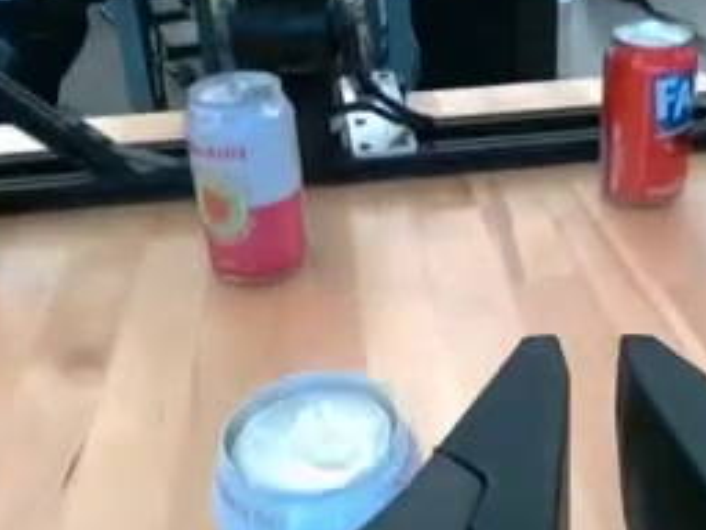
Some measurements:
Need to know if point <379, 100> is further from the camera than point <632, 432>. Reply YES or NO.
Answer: YES.
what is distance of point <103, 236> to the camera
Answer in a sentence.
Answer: The range from the camera to point <103, 236> is 0.653 m.
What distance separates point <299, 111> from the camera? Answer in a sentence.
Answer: The estimated depth of point <299, 111> from the camera is 0.669 m.
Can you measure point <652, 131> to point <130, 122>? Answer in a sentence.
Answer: In the real scene, point <652, 131> and point <130, 122> are separated by 0.471 m, point to point.
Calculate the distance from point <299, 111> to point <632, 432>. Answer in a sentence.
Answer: The estimated distance from point <632, 432> to point <299, 111> is 0.598 m.
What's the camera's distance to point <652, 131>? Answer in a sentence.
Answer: Looking through the camera, point <652, 131> is about 0.589 m away.
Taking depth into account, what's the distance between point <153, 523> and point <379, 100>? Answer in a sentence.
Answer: The distance separating point <153, 523> and point <379, 100> is roughly 0.411 m.
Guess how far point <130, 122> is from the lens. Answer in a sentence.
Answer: Point <130, 122> sits 0.833 m from the camera.
